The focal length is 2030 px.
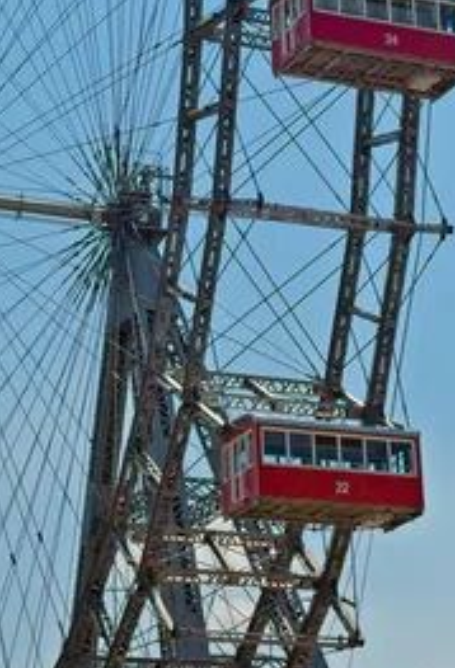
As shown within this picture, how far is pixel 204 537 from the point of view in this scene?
33.7 meters

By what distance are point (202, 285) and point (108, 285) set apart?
6919 mm

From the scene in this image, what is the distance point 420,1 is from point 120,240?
8473 mm

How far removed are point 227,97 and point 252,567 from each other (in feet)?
26.7

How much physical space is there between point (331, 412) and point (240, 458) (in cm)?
298

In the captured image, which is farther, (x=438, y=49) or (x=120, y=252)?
(x=120, y=252)

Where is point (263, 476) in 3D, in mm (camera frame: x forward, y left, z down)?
(30492, -531, 2111)

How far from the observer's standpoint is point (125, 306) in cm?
3886

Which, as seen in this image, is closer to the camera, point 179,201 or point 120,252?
point 179,201

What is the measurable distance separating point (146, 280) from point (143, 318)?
944 mm

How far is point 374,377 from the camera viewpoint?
1334 inches

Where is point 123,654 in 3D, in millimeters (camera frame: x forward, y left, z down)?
(33362, 1681, 5159)

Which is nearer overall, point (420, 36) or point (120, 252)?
point (420, 36)

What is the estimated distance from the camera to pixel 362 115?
1368 inches

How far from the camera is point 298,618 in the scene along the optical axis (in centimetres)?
3473

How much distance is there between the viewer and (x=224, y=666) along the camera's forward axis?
3452 cm

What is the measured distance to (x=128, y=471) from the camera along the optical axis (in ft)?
110

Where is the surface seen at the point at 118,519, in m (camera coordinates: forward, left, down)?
(34.27, 1.82, 3.08)

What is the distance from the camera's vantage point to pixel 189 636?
32.8 meters

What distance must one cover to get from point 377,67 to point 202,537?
8217 mm

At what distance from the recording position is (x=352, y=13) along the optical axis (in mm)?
31512
